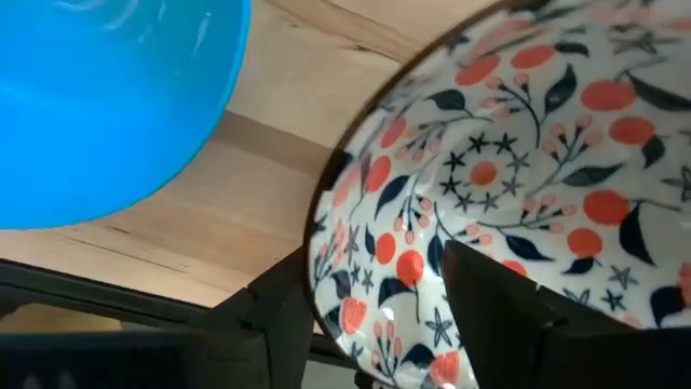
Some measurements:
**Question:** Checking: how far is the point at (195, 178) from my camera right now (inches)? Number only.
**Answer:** 5.5

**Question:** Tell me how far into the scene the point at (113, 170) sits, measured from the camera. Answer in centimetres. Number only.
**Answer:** 9.1

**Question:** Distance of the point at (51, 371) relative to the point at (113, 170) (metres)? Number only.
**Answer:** 0.067

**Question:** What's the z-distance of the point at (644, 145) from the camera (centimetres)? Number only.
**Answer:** 10.1

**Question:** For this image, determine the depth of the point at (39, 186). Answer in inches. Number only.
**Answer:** 3.5

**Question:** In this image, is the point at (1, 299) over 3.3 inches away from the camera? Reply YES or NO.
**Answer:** YES.

